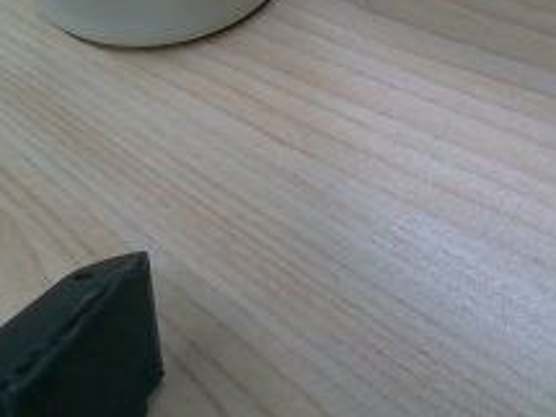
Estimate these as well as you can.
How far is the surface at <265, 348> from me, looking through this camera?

0.100m

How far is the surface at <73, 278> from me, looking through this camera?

0.079m

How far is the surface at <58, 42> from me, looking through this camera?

0.145m

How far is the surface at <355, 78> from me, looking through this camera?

0.129m

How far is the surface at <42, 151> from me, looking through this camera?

0.128m

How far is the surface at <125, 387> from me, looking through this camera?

0.077m

